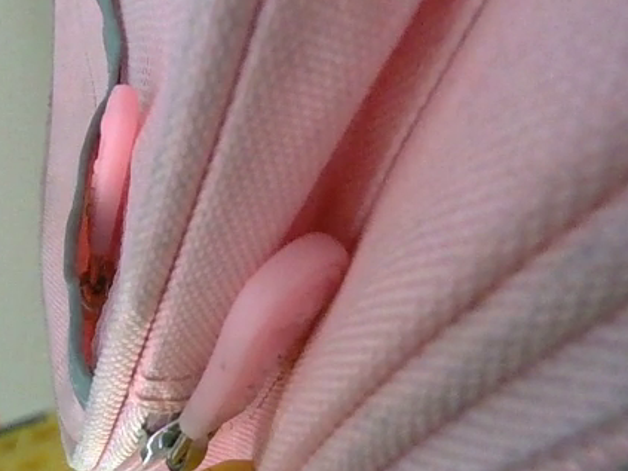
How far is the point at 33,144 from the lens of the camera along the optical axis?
604 mm

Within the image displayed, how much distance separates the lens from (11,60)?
0.594 m

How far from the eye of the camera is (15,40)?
597 millimetres

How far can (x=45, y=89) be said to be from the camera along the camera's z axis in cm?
61.1

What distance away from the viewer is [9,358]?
587 mm

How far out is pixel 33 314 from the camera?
60.1cm

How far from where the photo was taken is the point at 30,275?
1.968ft
